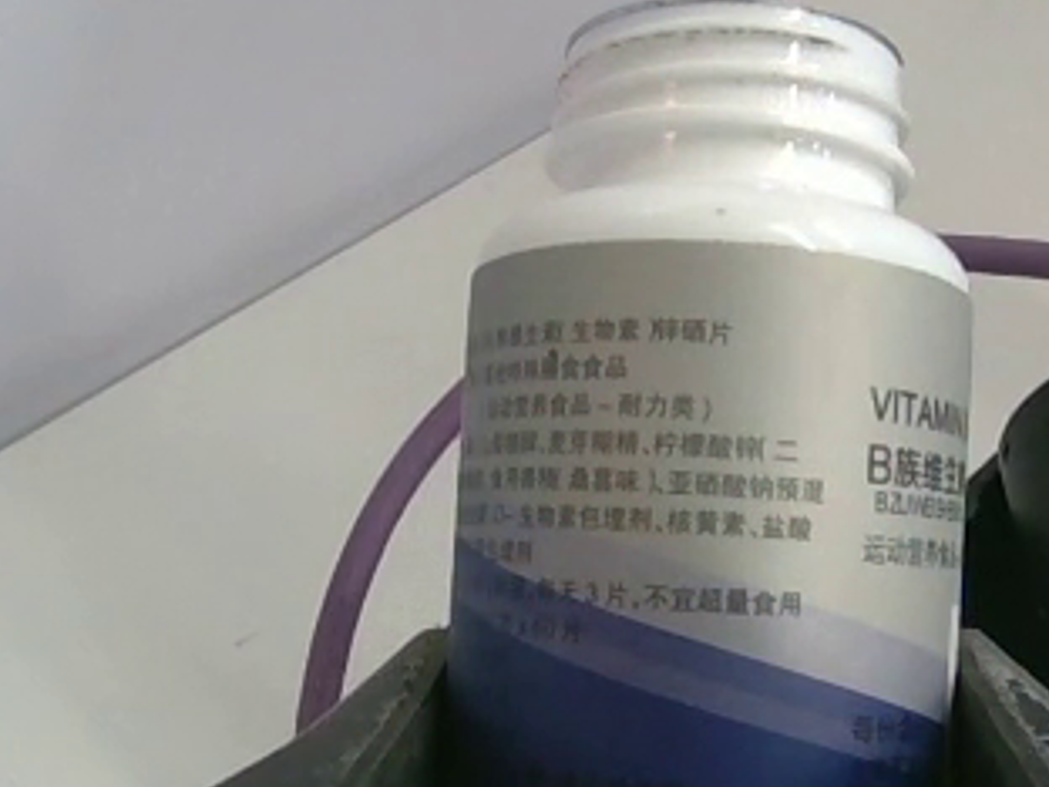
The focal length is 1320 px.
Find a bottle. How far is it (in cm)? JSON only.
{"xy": [717, 344], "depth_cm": 11.1}
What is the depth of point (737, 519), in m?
0.110
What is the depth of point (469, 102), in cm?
71.2
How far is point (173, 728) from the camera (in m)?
0.537
